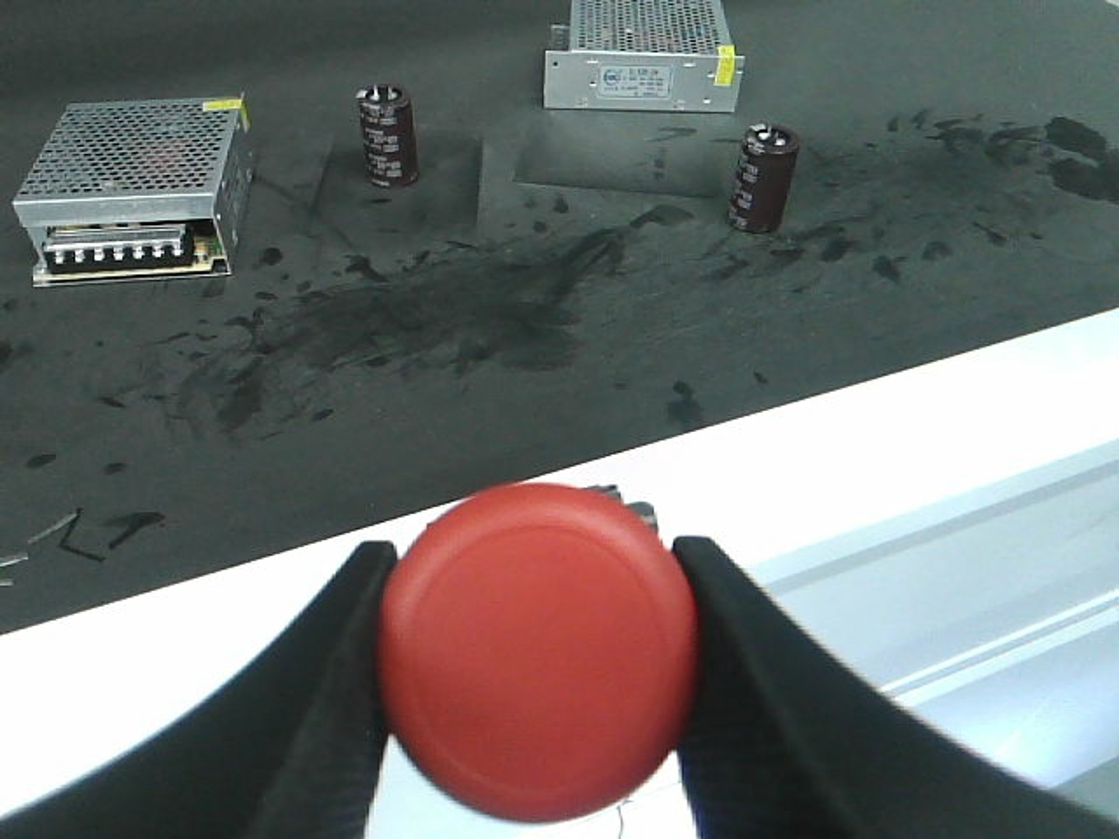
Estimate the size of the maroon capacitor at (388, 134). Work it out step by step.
Physical span ≈ 5.7 cm
Endpoints: (382, 83), (394, 186)
Span in the image = √((394 - 382)² + (186 - 83)²) = 104 px
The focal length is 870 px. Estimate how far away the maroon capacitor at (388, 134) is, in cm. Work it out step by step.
Depth = focal length × physical span / span in the image = 870 × 5.7 / 104 = 47.7 cm
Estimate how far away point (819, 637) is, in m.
0.39
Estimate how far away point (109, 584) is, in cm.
31.7
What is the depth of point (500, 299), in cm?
43.8
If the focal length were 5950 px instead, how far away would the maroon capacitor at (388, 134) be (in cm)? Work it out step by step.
Depth = focal length × physical span / span in the image = 5950 × 5.7 / 104 = 326.1 cm
